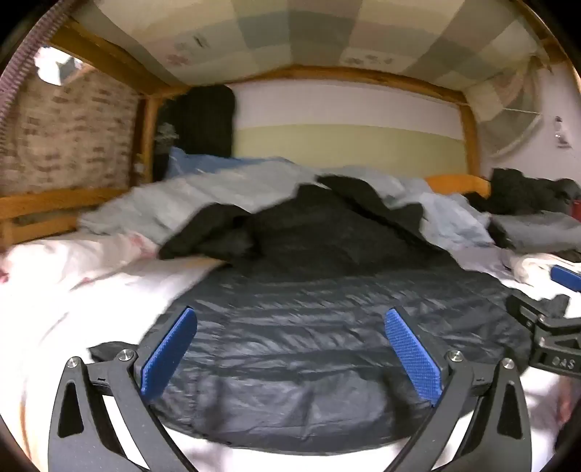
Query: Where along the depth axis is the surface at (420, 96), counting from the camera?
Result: 0.978 m
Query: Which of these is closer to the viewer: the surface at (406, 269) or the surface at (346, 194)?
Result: the surface at (406, 269)
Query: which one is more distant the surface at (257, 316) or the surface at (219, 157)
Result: the surface at (219, 157)
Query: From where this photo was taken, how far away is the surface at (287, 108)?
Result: 1.037 m
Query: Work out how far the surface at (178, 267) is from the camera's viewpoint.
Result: 0.496 m
